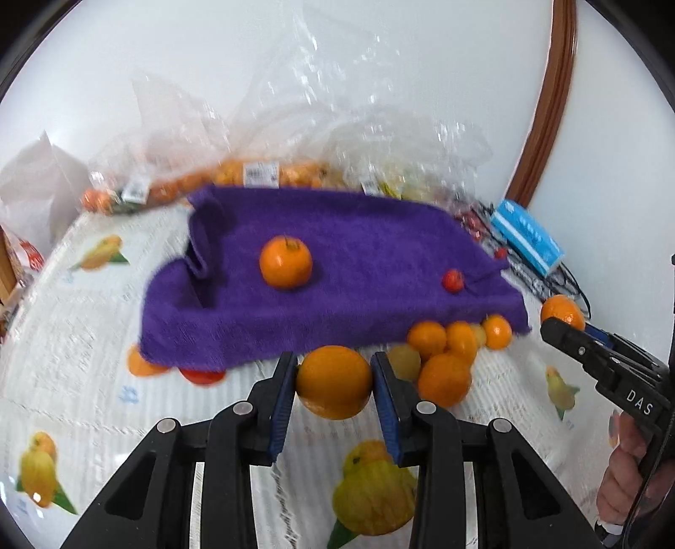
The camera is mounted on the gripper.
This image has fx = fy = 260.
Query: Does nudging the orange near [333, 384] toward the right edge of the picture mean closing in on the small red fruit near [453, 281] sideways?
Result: Yes.
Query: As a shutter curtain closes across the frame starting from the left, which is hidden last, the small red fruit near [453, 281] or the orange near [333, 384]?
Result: The small red fruit.
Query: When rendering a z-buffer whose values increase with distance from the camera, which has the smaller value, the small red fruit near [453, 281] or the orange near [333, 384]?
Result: The orange.
